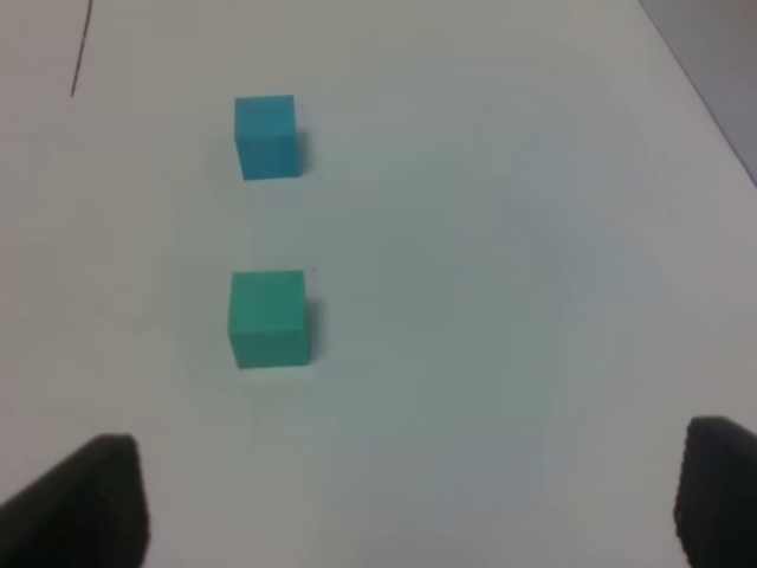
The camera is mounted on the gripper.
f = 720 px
If a curtain were drawn across the photo starting from the right edge, would the blue block @ column 264, row 118 be hidden before the centre is?
Answer:
no
To put the blue block @ column 264, row 118 at the image centre by turning the camera, should the camera turn left or right?
Answer:
left
